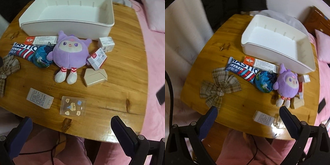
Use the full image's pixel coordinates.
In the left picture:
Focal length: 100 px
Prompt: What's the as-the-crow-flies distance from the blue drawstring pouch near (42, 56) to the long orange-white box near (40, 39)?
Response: ~7.5 cm

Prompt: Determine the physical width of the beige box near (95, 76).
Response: ~4.3 cm

